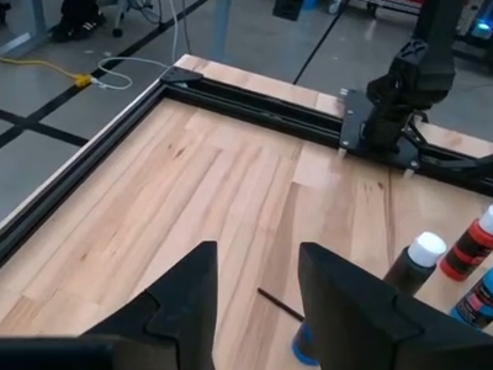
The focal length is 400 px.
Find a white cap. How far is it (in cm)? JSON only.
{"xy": [427, 247], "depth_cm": 36.9}
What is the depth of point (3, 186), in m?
1.609
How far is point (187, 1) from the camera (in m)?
3.575
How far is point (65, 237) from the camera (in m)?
0.434
